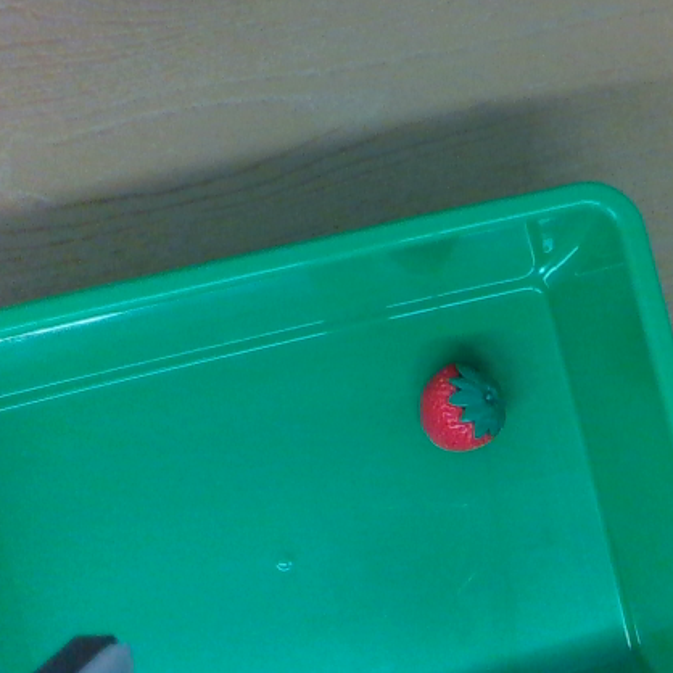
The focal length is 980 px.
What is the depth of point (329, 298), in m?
0.500
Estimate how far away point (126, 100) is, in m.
0.546
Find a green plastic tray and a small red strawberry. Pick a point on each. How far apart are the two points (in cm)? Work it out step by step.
Green plastic tray: at (189, 467), depth ≈ 52.9 cm
Small red strawberry: at (461, 403), depth ≈ 49.5 cm
Offset across the image ≈ 15.0 cm
Depth offset = 52.9 - 49.5 = 3.4 cm
Total distance = sqrt(offset across the image^2 + depth offset^2) = sqrt(15.0^2 + 3.4^2) = 15.4 cm
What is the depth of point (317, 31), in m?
0.552
